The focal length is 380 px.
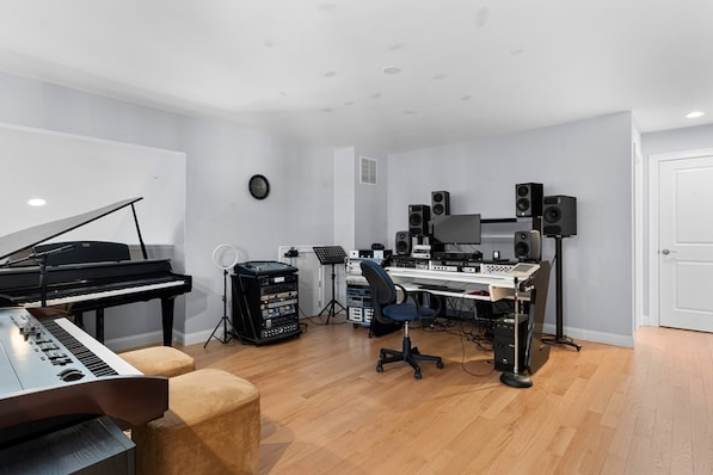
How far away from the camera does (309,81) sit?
121 inches

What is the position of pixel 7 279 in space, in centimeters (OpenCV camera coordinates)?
(-232, 28, 249)

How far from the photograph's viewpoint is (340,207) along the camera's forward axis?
215 inches

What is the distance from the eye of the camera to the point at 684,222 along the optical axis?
4.55 m

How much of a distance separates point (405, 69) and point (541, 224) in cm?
231

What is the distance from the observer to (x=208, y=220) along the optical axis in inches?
161

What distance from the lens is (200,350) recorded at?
12.4ft

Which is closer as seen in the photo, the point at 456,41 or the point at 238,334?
the point at 456,41

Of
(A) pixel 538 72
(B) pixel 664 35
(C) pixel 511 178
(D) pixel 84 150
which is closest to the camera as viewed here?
(B) pixel 664 35

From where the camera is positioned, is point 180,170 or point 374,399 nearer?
point 374,399

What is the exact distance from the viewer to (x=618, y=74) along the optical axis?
9.89ft

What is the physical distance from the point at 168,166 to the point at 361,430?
332 cm

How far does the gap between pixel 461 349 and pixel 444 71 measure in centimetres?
259

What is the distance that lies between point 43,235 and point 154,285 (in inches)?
63.9

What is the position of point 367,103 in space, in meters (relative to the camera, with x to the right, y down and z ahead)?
(0.10, -1.26, 3.60)

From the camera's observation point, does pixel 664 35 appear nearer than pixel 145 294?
Yes

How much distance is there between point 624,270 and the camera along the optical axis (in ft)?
13.0

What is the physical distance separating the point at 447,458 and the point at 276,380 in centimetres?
152

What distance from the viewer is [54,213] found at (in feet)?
12.2

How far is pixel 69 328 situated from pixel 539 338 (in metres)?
3.34

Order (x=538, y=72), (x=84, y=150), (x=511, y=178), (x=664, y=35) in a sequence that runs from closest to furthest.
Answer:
(x=664, y=35)
(x=538, y=72)
(x=84, y=150)
(x=511, y=178)

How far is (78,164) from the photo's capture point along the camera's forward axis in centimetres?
380

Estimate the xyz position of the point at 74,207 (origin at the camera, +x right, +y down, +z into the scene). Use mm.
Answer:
(-2881, -311, 3842)
